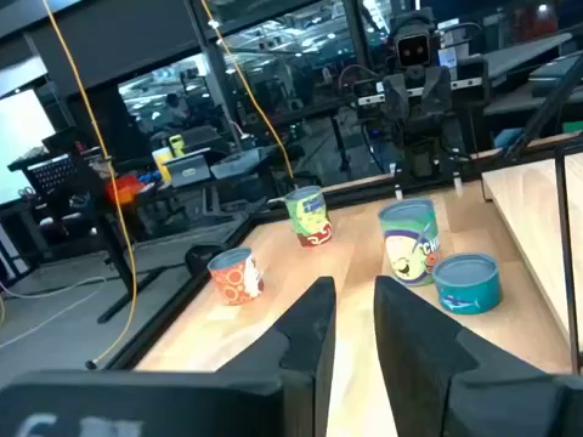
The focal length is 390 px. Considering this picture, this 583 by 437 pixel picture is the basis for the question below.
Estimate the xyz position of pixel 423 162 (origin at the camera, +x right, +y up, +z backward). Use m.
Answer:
(0.242, 0.103, -0.706)

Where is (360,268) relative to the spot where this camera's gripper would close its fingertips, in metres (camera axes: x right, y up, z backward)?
(0.077, -0.048, -0.420)

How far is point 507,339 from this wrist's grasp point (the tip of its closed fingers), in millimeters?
288

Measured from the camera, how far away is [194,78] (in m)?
3.454

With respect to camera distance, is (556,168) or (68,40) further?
(68,40)

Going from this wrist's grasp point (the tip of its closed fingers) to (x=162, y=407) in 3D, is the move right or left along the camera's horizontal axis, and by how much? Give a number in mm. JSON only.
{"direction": "left", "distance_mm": 29}

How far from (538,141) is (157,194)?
1.968 m

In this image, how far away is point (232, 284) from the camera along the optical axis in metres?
0.533

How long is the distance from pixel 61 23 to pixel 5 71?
25.92 inches

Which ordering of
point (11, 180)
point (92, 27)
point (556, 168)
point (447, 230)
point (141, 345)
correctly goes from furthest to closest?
point (11, 180) > point (92, 27) > point (447, 230) > point (141, 345) > point (556, 168)

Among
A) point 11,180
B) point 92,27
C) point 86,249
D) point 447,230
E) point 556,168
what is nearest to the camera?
point 556,168

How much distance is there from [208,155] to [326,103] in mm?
1555

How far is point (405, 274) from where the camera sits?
446 mm

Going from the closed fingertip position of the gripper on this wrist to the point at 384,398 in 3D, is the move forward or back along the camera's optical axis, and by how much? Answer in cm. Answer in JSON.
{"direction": "forward", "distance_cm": 20.5}

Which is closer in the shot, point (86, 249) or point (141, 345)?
point (141, 345)

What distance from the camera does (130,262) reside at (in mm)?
3144

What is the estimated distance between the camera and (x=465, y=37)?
996 millimetres

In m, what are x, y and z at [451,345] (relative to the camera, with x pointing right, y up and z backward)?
(0.027, -0.022, -0.065)

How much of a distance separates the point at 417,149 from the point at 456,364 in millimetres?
693

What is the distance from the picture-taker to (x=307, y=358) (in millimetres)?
62

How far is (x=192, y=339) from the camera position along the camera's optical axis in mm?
495

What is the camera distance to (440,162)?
71.3cm

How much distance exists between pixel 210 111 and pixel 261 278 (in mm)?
3169

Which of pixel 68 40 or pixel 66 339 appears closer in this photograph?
pixel 66 339

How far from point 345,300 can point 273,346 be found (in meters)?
0.415

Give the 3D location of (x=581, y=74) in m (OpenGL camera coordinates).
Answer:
(0.457, 0.227, -0.588)

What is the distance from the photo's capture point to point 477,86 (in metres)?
0.530
